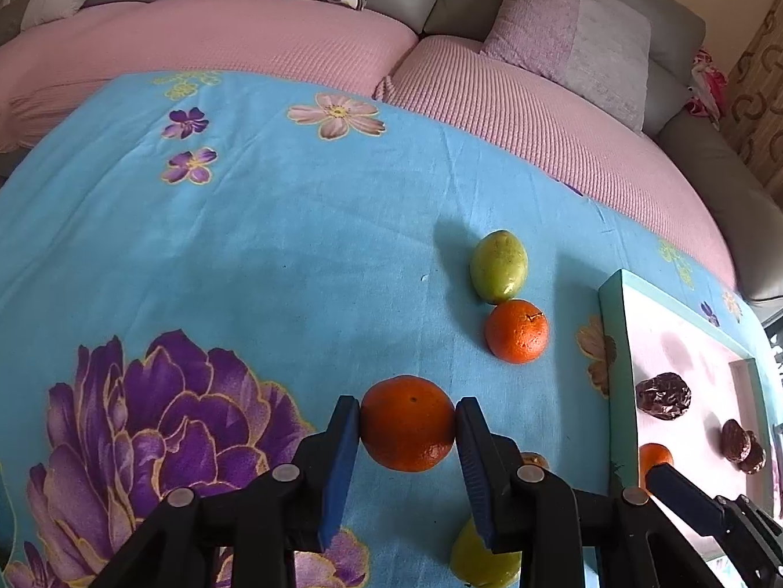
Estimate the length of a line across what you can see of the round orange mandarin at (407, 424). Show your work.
Physical size: about 3.4 cm
Opposite edges: (406, 375), (408, 472)
Size in pixels = sqrt((408 - 406)^2 + (472 - 375)^2) = 97 px
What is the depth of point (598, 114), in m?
0.54
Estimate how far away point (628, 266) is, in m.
0.30
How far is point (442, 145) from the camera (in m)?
0.30
